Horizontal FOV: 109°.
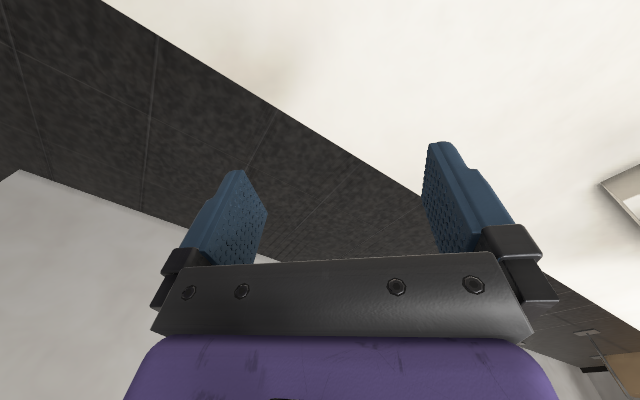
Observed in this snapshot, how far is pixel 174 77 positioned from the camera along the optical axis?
1.17 meters

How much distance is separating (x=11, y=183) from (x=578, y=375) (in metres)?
9.08

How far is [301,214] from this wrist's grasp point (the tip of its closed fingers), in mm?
1771

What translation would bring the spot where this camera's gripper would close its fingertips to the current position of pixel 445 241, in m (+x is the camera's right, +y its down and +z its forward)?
(0.044, 0.026, -0.034)

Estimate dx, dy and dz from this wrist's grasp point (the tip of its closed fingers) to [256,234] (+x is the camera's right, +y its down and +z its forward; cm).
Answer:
(-4.5, 2.9, 0.3)

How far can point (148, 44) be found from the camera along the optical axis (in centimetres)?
107.4

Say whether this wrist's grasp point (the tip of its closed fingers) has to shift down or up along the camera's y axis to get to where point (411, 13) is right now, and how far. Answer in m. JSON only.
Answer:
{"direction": "up", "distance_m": 0.255}

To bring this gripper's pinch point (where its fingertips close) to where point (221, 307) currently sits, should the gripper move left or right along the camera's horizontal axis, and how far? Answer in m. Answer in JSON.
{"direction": "left", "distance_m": 0.036}

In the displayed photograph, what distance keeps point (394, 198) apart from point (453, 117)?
130.5 cm

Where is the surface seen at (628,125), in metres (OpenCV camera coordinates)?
(0.564, -0.136, 0.422)

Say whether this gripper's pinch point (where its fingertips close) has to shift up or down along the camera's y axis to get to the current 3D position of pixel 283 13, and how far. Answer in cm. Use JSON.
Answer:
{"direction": "up", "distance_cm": 26.2}

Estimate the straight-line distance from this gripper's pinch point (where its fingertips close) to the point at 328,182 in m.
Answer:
1.50

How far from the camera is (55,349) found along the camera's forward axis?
133.8 cm

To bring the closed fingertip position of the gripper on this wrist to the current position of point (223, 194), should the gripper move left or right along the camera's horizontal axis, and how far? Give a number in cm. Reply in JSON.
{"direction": "left", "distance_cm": 5.5}

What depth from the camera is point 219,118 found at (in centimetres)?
132.1

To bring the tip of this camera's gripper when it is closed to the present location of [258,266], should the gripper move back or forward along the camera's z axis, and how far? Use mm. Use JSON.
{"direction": "back", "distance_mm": 59}

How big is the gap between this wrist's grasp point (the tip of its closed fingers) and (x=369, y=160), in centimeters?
40.3

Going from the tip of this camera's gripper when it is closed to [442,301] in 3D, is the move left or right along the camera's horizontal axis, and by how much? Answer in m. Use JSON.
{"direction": "right", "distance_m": 0.021}

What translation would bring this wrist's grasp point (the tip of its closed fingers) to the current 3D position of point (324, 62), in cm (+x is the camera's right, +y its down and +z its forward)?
(-0.1, -21.6, 24.8)

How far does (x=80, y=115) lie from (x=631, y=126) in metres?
2.22
